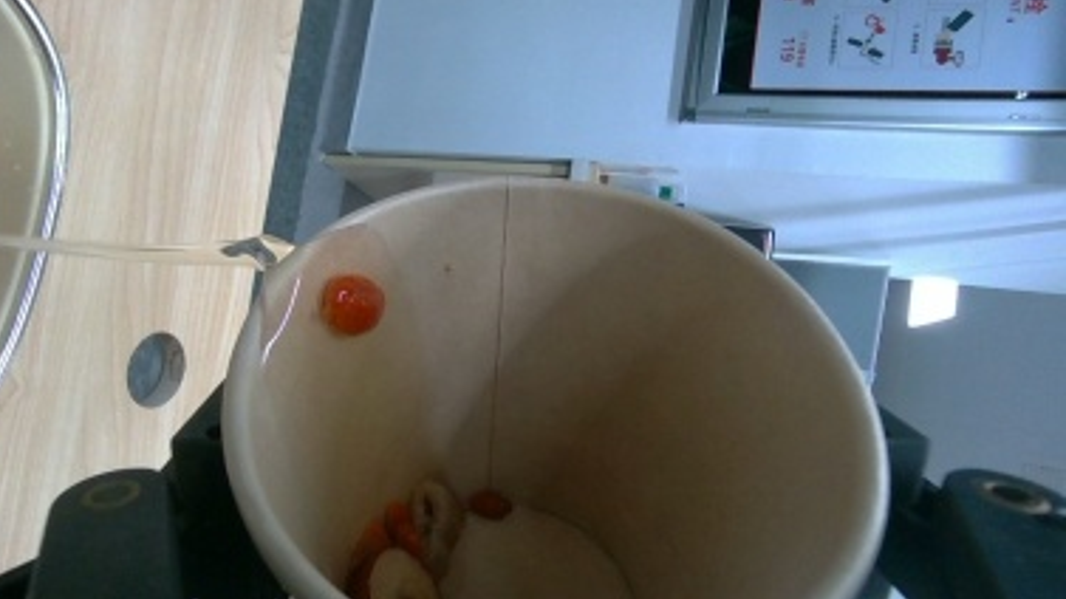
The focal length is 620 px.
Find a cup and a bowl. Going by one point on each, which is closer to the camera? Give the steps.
Cup: pixel (547, 425), depth ~ 13.6 cm
Bowl: pixel (12, 272), depth ~ 17.4 cm
Comparison: 13.6 < 17.4
Closer: cup
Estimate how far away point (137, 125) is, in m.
0.359
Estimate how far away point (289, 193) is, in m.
1.568
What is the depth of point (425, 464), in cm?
13.0
